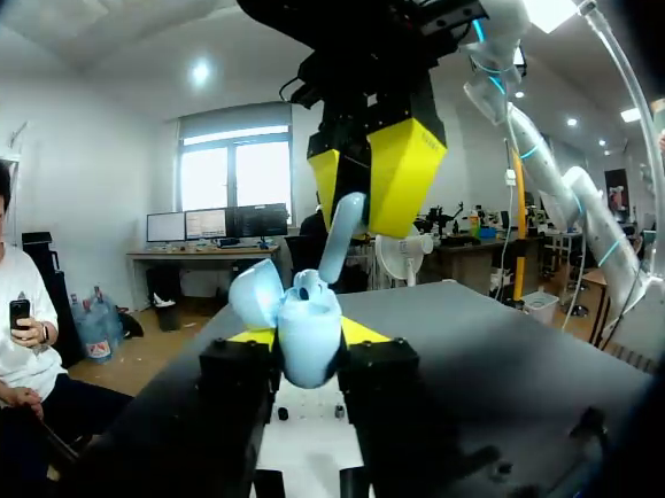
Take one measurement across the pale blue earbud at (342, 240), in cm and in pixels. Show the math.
Real size ≈ 3.4 cm
Opposite edges: (330, 283), (356, 192)
Size in pixels = √((356 − 330)² + (283 − 192)²) = 95 px
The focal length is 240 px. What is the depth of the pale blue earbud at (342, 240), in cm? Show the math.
Distance = focal length × real size ÷ size in pixels = 240 × 3.4 ÷ 95 = 8.6 cm
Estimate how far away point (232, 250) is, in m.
2.108
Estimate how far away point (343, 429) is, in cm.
17.5
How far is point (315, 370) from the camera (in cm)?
8.7
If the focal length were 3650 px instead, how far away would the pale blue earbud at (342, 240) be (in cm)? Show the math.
Distance = focal length × real size ÷ size in pixels = 3650 × 3.4 ÷ 95 = 130.6 cm
